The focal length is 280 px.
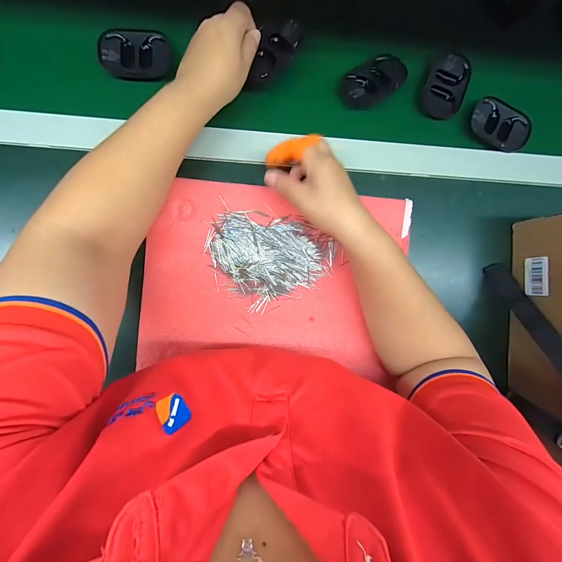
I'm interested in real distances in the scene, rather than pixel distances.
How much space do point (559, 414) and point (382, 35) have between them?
666mm

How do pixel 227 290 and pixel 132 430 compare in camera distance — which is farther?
pixel 227 290

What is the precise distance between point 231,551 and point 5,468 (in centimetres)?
12.0

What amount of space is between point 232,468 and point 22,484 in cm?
10.5

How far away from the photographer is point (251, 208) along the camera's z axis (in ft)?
1.187

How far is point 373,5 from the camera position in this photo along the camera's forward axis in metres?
0.508

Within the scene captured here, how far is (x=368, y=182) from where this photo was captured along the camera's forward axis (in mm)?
391

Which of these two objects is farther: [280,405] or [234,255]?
[234,255]

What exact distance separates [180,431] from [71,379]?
0.263ft

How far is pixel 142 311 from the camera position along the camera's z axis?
0.355m

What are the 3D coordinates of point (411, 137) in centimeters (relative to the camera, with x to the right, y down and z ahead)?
(20.3, -22.4, 43.2)

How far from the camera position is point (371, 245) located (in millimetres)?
293

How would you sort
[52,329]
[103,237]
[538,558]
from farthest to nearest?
[103,237], [52,329], [538,558]

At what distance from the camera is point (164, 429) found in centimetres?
19.0

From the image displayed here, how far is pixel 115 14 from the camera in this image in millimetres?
459

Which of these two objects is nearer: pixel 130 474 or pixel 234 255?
pixel 130 474

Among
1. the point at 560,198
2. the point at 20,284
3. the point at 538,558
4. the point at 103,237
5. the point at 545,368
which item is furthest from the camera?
the point at 560,198

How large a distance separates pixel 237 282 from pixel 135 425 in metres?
0.206

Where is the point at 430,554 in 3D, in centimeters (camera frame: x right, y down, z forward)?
(8.3, 15.2, 15.4)

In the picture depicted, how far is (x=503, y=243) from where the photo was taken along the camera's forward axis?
403mm

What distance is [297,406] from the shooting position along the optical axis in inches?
9.40

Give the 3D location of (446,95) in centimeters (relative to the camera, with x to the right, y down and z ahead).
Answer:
(23.1, -25.9, 38.7)

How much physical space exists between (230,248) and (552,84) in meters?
0.696
